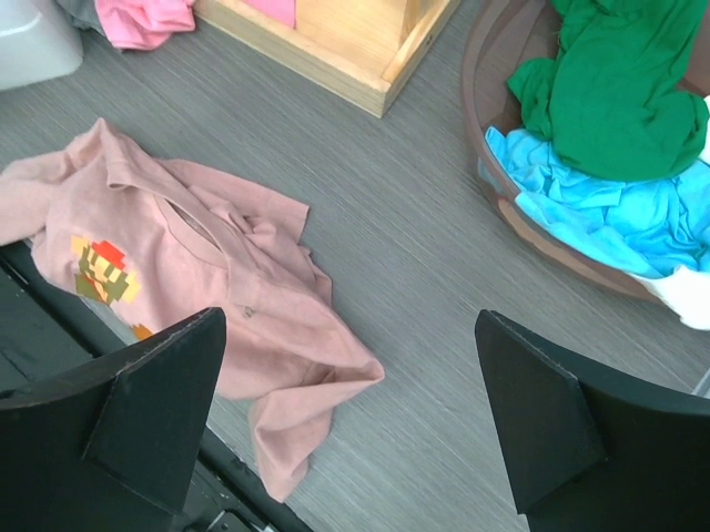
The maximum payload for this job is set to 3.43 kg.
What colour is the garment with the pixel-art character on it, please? It is a dusty pink.
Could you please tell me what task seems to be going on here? A gripper seems to be picking up and sorting clothes.
Which would the camera see as farther away: the t-shirt at (291, 314) or the spot at pixel (181, 461)? t-shirt at (291, 314)
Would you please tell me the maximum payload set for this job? 3.43 kg
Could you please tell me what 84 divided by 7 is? It is 12.
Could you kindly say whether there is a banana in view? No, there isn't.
